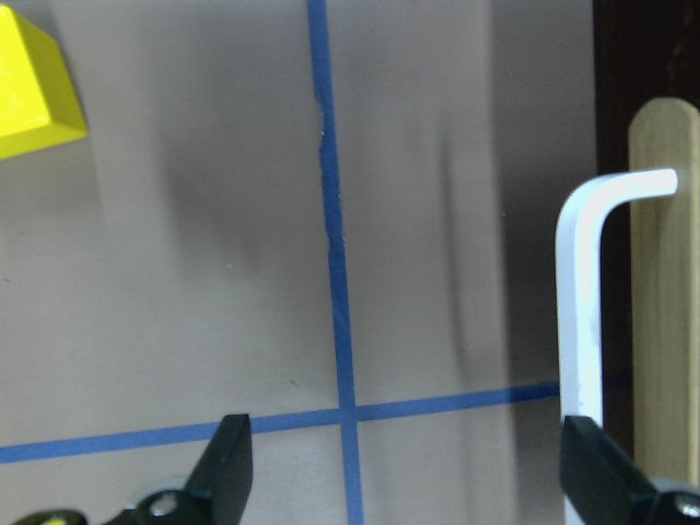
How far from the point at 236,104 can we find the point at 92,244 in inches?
4.33

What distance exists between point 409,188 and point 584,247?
0.416 ft

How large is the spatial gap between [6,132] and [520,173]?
0.874ft

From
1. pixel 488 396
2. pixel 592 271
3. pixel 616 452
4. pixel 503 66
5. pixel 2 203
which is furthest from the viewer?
pixel 488 396

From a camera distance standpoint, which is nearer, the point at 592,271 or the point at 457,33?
the point at 592,271

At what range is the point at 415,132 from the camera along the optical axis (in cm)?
29.4

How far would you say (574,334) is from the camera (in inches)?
7.61

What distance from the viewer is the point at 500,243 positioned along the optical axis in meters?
0.309

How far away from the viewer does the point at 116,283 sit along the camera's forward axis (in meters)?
0.280

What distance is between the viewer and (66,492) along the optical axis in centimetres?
28.9

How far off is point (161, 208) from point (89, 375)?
0.103 metres

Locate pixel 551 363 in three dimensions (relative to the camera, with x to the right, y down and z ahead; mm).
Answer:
(126, 65, 323)

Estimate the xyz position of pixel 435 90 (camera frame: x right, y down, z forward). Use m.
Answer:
(0.047, -0.099, 0.293)

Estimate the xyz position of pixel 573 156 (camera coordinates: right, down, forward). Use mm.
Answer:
(134, -64, 310)

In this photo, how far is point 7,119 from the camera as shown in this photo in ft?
0.715

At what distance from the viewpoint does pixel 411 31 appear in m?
0.288

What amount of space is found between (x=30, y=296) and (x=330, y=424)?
18.3 centimetres

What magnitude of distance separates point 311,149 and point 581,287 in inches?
6.43

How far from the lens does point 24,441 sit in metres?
0.282

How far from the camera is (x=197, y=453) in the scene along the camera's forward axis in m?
0.295

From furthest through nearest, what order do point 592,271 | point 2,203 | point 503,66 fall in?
point 503,66, point 2,203, point 592,271
